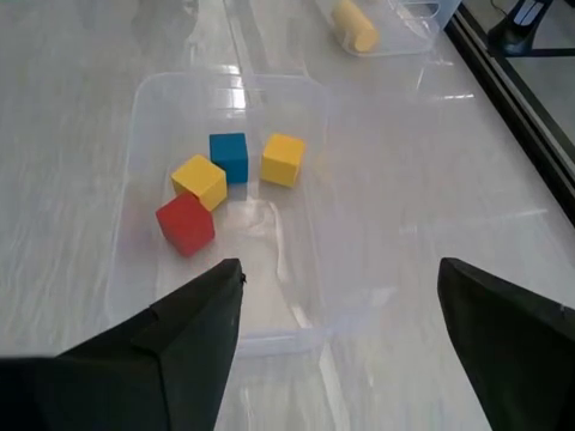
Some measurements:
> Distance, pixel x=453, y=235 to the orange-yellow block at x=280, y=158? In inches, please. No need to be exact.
6 in
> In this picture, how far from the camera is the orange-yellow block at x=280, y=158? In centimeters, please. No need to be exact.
32 cm
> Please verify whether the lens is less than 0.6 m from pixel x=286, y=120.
yes
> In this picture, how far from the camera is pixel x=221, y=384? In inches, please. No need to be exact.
4 in
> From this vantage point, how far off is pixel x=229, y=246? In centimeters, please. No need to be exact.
31 cm
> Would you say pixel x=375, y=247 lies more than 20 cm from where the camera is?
yes
